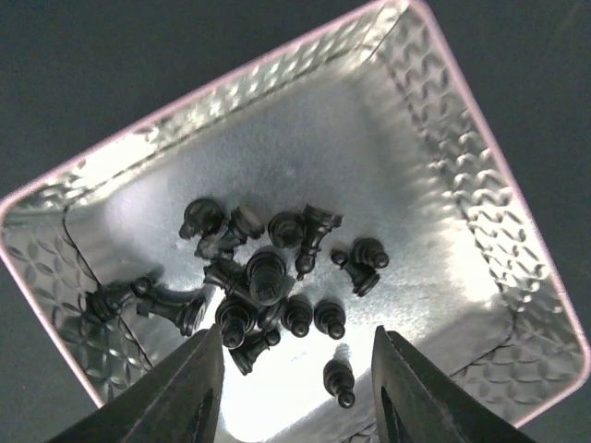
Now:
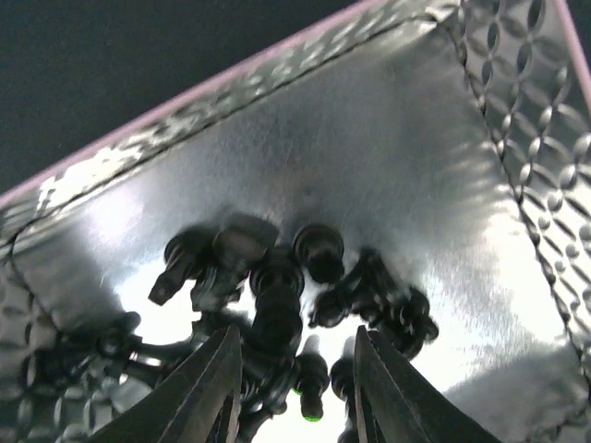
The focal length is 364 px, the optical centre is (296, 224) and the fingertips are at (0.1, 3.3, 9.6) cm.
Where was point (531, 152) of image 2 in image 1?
[458, 165]
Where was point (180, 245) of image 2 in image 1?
[195, 207]
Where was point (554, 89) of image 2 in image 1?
[463, 123]
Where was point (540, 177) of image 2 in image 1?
[466, 182]
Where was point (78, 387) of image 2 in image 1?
[115, 323]
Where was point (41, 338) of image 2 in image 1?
[87, 283]
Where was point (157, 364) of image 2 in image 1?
[177, 303]
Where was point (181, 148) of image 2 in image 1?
[196, 137]
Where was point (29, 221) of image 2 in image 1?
[80, 193]
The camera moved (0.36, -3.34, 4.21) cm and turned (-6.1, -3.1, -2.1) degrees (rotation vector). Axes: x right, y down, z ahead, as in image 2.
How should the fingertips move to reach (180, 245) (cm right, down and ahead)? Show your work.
In image 1: (195, 207)
Lens distortion: small
Without the rotation = (195, 207) rotated by (6.1, 3.1, 2.1) degrees = (216, 165)
Shift in y = 165 - 245 = -80 px
Pixels from centre = 165 - 224 = -59 px
Depth = (focal length * move down - pixels from centre * move ahead) / shift = (364 * (-3.34) - (-59) * 4.21) / (-80) = (-1215.76 - (-248.39)) / (-80) = -967.37 / (-80) = 12.1 cm
Right of the camera = (x - centre x) * depth / focal length = (180 - 296) * 12.1 / 364 = -3.9 cm
Down from the camera = (y - centre y) * depth / focal length = (245 - 224) * 12.1 / 364 = 0.7 cm
Offset = (right, down, depth) - fingertips = (-3.9, 0.7, 12.1) - (0.1, 3.3, 9.6) = (-4.0, -2.6, 2.5) cm
Is that point where the fingertips would close? no
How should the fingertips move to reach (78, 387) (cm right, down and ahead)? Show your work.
In image 1: (115, 323)
Lens distortion: small
Without the rotation = (115, 323) rotated by (6.1, 3.1, 2.1) degrees = (140, 275)
Shift in y = 275 - 387 = -112 px
Pixels from centre = 275 - 224 = 51 px
Depth = (focal length * move down - pixels from centre * move ahead) / shift = (364 * (-3.34) - 51 * 4.21) / (-112) = (-1215.76 - 214.71) / (-112) = -1430.47 / (-112) = 12.8 cm
Right of the camera: about -7.8 cm
Down from the camera: about 5.9 cm
Offset = (right, down, depth) - fingertips = (-7.8, 5.9, 12.8) - (0.1, 3.3, 9.6) = (-7.9, 2.6, 3.2) cm
Is that point where the fingertips would close? no
